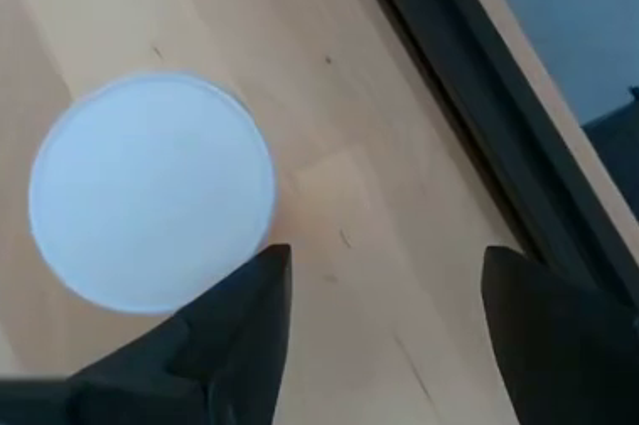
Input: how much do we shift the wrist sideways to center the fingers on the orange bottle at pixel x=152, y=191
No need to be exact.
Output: left by 0.04 meters
